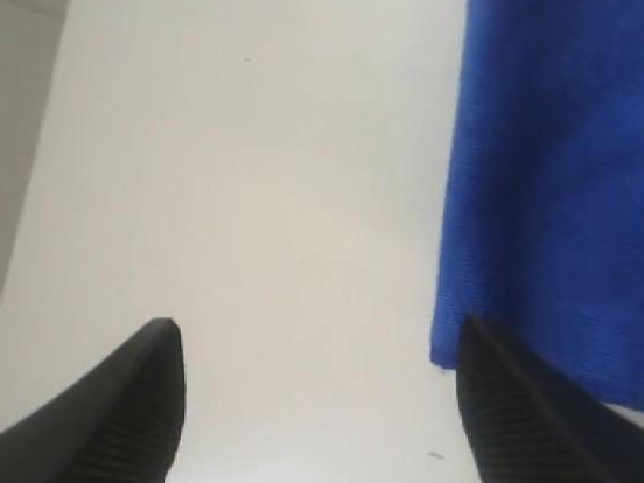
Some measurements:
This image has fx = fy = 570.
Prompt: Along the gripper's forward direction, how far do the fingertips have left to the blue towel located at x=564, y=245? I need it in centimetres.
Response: about 5.6 cm

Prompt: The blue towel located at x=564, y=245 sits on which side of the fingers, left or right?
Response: right

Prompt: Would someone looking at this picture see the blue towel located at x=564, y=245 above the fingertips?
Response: yes

